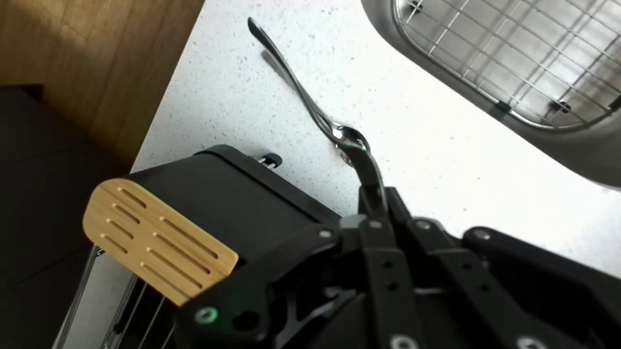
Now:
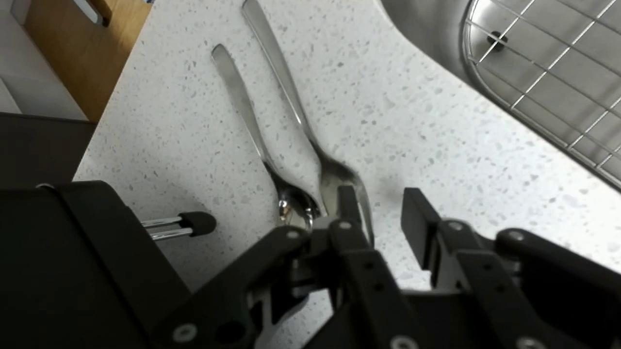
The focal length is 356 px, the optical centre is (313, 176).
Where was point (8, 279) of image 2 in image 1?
[244, 195]
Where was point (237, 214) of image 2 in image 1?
[295, 151]
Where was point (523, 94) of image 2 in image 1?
[434, 44]
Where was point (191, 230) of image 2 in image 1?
[274, 164]
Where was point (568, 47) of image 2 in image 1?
[458, 12]
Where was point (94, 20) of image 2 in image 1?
out of view
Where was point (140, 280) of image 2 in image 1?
[283, 189]
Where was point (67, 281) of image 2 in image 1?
[260, 194]
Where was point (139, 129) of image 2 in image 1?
[203, 106]
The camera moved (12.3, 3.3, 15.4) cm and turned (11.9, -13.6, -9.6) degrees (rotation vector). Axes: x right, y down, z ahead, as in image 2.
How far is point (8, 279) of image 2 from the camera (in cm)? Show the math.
Match in image 1: (244, 195)
Lens distortion: small
With the camera's turn undone = (244, 195) rotated by (-11.9, 13.6, 9.6) degrees = (320, 265)
Parallax in x = 320 - 8 = 312 px
Pixels from centre = 320 - 313 = 7 px
Depth = (focal length · move right - pixels from centre · move ahead) / parallax = (356 · 12.3 - 7 · 15.4) / 312 = (4378.8 - 107.8) / 312 = 4271 / 312 = 13.7 cm
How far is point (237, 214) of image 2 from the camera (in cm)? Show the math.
Match in image 1: (295, 151)
Lens distortion: small
With the camera's turn undone = (295, 151) rotated by (-11.9, 13.6, 9.6) degrees = (379, 230)
Parallax in x = 379 - 237 = 142 px
Pixels from centre = 379 - 313 = 66 px
Depth = (focal length · move right - pixels from centre · move ahead) / parallax = (356 · 12.3 - 66 · 15.4) / 142 = (4378.8 - 1016.4) / 142 = 3362.4 / 142 = 23.7 cm
